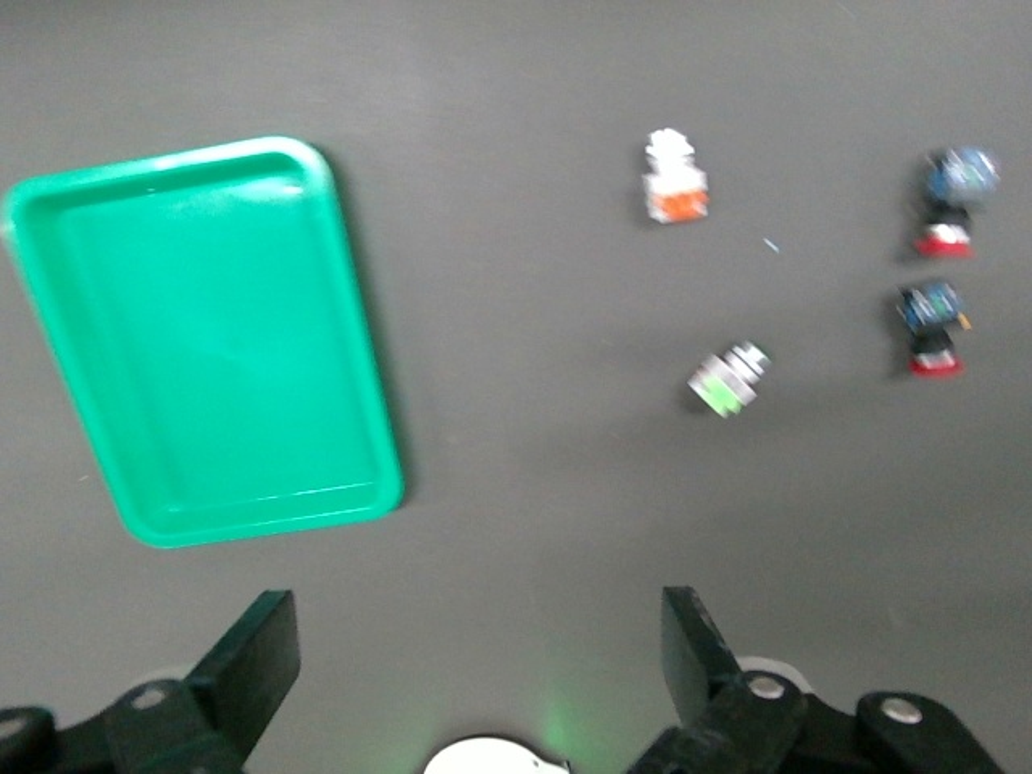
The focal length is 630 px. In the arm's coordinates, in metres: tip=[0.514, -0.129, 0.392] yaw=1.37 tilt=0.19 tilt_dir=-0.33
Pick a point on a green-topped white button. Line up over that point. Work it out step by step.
Green-topped white button: pixel (729, 381)
Where the gripper would land: (519, 342)
Gap right in the picture ≈ 0.178 m
Gap up in the picture ≈ -0.032 m
Picture right, in the arm's axes = (cos(yaw), sin(yaw)) = (cos(1.37), sin(1.37)) = (0.199, 0.980)
Picture up, in the arm's axes = (-sin(yaw), cos(yaw)) = (-0.980, 0.199)
Move = gap right × picture right + gap up × picture up = 0.178 × (0.199, 0.980) + (-0.032) × (-0.980, 0.199) = (0.067, 0.168) m
Goal = tip + move = (0.514, -0.129) + (0.067, 0.168) = (0.581, 0.039) m
Length of the move = √(0.067² + 0.168²) = 0.181 m
Lined up already (within 0.02 m)? 0.181 ≥ 0.02, so no
